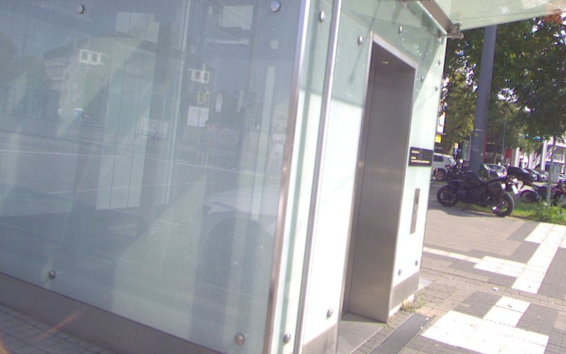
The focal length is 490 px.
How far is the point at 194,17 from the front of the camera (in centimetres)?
276

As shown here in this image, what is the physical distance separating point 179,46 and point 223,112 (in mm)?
503

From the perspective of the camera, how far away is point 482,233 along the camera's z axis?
9.17m

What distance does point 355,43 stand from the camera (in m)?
2.92

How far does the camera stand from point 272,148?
253 cm

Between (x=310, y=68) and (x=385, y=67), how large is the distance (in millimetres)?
1774

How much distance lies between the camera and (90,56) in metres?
3.25

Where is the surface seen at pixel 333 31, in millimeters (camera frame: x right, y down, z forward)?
(255, -699, 2395)

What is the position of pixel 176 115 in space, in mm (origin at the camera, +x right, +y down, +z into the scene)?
(-605, -349, 2905)

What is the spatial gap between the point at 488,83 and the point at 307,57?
13.6 metres

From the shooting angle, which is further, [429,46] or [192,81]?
[429,46]

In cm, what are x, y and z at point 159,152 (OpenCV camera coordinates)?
(-70, -14, 292)

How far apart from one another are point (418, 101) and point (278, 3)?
1931mm

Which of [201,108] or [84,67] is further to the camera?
[84,67]

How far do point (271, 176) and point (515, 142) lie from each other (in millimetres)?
68903

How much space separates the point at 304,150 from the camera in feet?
8.53

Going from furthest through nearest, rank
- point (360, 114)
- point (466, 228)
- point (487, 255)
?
point (466, 228) > point (487, 255) > point (360, 114)

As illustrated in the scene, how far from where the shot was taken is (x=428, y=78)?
13.9 ft

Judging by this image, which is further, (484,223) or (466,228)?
(484,223)

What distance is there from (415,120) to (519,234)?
6644 millimetres

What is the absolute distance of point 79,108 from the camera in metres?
3.27

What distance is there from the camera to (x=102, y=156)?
3161mm

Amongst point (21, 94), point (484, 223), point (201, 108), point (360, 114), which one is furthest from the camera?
point (484, 223)
